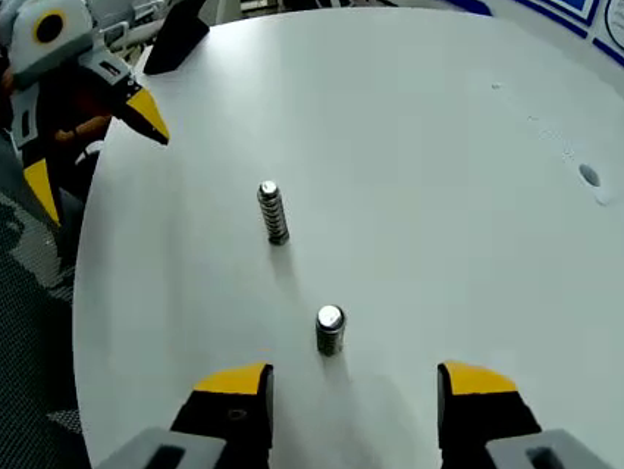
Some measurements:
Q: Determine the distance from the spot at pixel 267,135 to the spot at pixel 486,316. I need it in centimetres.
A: 27.2
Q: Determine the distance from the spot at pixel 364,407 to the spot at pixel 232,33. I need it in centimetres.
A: 68.4
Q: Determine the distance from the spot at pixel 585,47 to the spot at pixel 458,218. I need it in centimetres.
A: 216.1
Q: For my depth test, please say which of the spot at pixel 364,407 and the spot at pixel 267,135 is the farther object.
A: spot at pixel 267,135
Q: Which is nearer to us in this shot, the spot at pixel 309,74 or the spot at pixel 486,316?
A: spot at pixel 486,316
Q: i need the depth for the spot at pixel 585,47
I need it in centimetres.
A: 111.8
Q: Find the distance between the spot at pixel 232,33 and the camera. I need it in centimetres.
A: 54.6
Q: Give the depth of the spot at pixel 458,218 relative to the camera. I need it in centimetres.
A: 24.8
